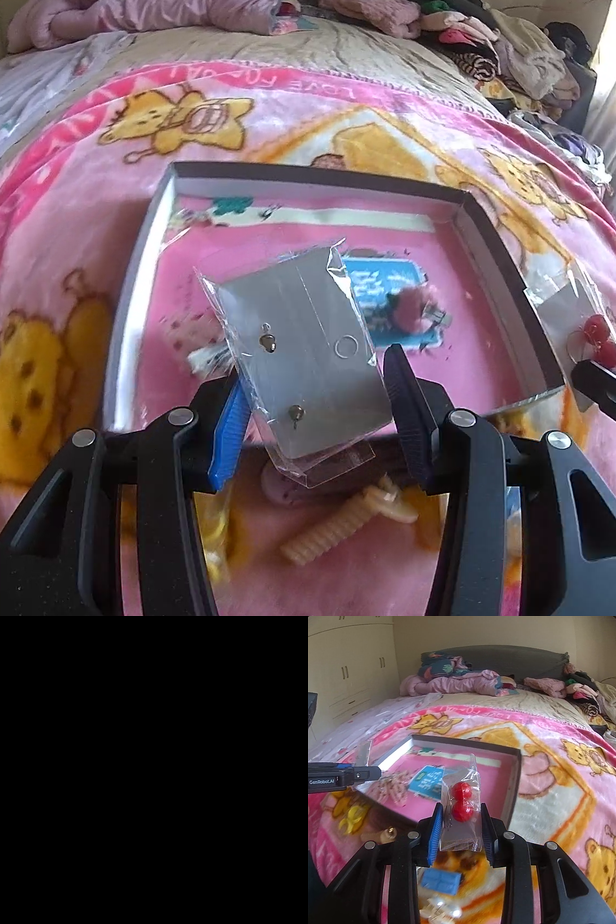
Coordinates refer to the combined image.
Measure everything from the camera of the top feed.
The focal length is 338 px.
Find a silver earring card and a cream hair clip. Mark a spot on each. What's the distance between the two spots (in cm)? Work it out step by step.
Silver earring card: pixel (304, 356), depth ~ 9.6 cm
Cream hair clip: pixel (348, 526), depth ~ 14.2 cm
Gap in the image plane ~ 11.2 cm
Depth gap = 14.2 - 9.6 = 4.6 cm
Distance = sqrt(gap in the image plane**2 + depth gap**2) = sqrt(11.2**2 + 4.6**2) = 12.1 cm
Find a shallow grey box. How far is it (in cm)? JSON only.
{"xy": [321, 177], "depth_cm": 30.4}
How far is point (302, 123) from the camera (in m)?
0.432
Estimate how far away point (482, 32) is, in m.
1.146
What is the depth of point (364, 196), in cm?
32.1
